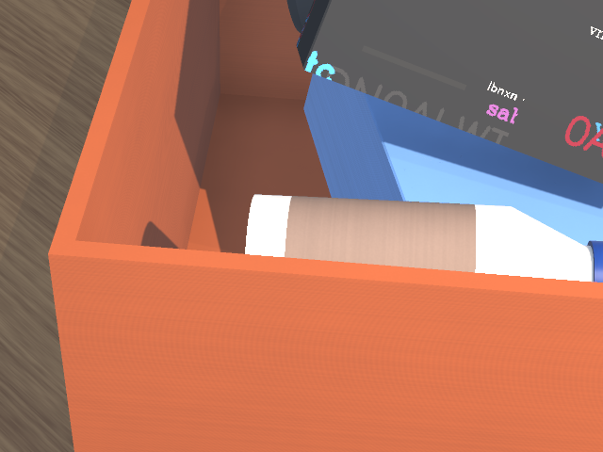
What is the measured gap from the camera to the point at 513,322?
450 millimetres

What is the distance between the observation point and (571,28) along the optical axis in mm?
543

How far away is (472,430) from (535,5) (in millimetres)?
179

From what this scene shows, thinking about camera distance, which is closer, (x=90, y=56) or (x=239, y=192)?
(x=239, y=192)

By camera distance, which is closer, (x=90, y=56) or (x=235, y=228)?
(x=235, y=228)

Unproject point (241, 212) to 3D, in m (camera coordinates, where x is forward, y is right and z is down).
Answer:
(0.793, -0.036, -0.008)

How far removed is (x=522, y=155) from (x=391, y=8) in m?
0.119

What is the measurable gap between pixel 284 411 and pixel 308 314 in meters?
0.054

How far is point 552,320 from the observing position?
0.448 metres

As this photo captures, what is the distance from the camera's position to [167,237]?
2.229ft

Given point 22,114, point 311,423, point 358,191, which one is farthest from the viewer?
point 22,114

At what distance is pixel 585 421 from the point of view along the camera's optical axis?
482 mm

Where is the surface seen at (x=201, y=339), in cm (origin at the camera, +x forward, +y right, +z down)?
(46.9, -3.6, 4.1)

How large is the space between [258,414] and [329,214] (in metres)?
0.081

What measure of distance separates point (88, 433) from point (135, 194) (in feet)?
0.368

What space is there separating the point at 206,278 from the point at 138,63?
139 millimetres

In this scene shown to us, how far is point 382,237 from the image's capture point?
492 mm

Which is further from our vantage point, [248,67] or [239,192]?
[248,67]

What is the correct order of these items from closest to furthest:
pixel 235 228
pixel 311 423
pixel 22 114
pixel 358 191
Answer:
1. pixel 311 423
2. pixel 358 191
3. pixel 235 228
4. pixel 22 114

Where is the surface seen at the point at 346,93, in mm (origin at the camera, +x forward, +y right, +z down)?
(654, 23, -67)

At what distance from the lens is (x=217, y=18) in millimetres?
828

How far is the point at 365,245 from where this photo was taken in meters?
0.491

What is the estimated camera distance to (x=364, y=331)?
0.459m
